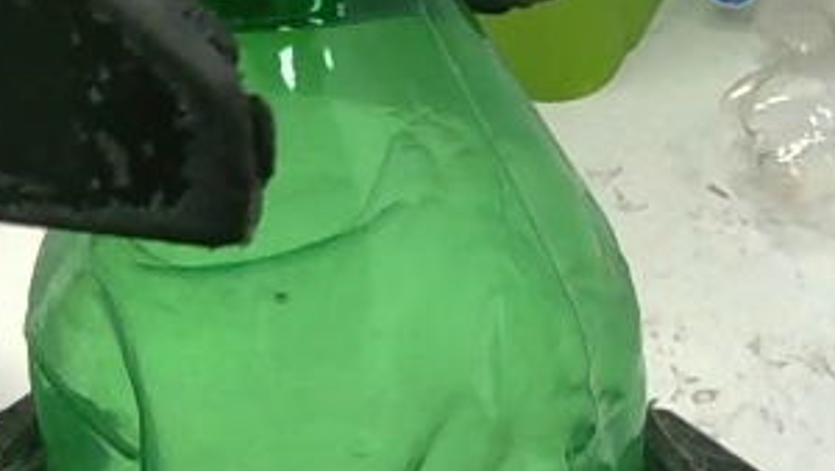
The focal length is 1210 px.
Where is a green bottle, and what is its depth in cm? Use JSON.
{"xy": [357, 450], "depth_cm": 9.5}
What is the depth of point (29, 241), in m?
0.676
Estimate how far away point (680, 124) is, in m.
0.583
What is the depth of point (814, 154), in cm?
50.1
